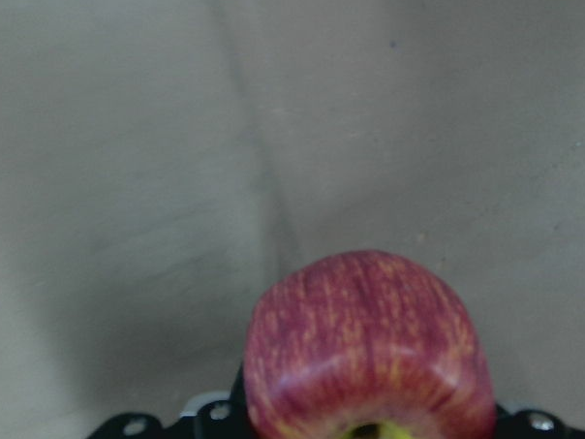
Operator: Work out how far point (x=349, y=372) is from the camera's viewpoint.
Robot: 9.2 cm
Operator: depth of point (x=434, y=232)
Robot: 17.0 cm
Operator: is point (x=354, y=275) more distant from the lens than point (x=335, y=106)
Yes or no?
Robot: No
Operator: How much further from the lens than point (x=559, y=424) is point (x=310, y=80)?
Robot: 6.3 cm
